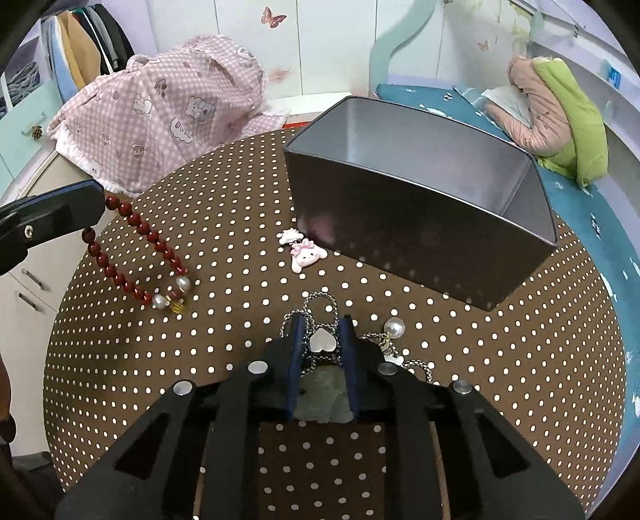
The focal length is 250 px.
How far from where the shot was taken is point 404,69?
1011 mm

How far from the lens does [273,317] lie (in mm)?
135

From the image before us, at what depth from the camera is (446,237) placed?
0.340 feet

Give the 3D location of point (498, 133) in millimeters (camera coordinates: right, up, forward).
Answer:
(846, 603, 823)

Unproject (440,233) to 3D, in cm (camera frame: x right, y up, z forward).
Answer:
(5.5, 1.3, 10.4)

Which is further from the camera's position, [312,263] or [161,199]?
[161,199]

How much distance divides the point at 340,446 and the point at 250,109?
113.0cm

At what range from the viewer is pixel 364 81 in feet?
3.587

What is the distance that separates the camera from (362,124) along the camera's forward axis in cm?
16.6

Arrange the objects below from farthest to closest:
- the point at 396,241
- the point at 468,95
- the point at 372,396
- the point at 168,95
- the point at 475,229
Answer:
the point at 468,95, the point at 168,95, the point at 396,241, the point at 475,229, the point at 372,396

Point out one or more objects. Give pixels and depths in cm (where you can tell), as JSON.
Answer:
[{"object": "bracelet", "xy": [138, 224]}, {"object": "open grey tin", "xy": [399, 236], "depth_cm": 12.0}, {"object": "pink checked cloth", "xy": [160, 116], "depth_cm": 47.3}, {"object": "pink bunny charm", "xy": [306, 255], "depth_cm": 15.0}, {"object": "silver chain necklace", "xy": [323, 341]}, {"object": "dotted table", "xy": [240, 172], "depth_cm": 21.6}]

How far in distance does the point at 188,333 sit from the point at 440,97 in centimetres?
147.0

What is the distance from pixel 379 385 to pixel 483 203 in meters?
0.172

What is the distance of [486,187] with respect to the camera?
15.4 cm

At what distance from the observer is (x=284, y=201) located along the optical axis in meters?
0.188

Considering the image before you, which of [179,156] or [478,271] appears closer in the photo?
[478,271]

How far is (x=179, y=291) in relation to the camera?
14.2 cm

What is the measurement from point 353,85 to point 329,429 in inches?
57.89
